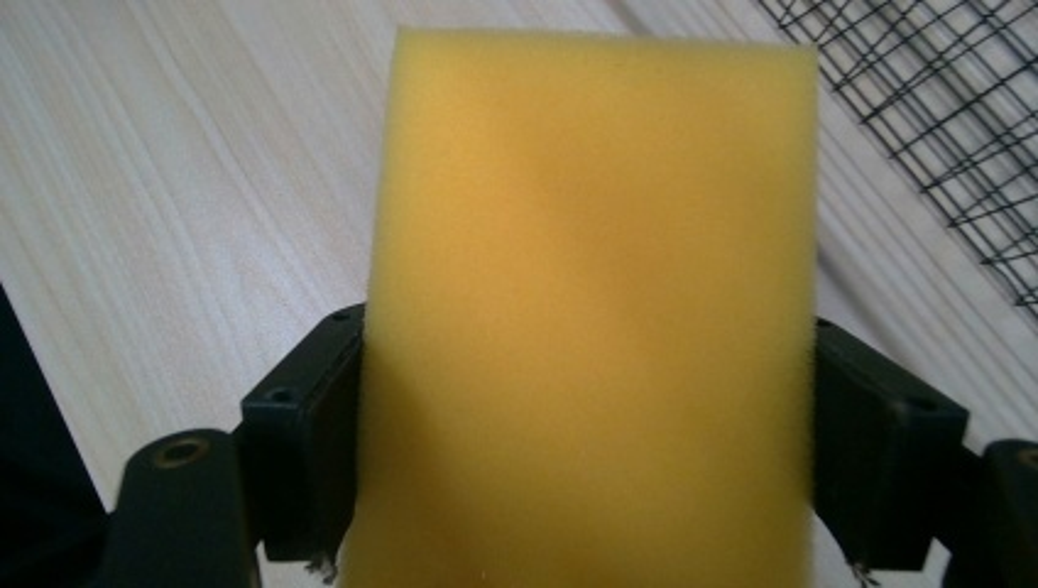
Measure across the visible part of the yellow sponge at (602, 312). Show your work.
Actual span ≈ 6.1 cm
Opposite edges: (367, 307), (813, 318)
Apparent span = √((813 − 367)² + (318 − 307)²) = 446 px
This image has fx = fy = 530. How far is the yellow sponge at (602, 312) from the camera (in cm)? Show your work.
Depth = focal length × actual span ÷ apparent span = 530 × 6.1 ÷ 446 = 7.2 cm
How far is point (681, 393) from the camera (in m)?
0.070
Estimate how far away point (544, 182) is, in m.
0.071
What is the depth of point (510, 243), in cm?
7.1
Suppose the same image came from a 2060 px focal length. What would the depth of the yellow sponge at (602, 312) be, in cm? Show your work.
Depth = focal length × actual span ÷ apparent span = 2060 × 6.1 ÷ 446 = 28.2 cm
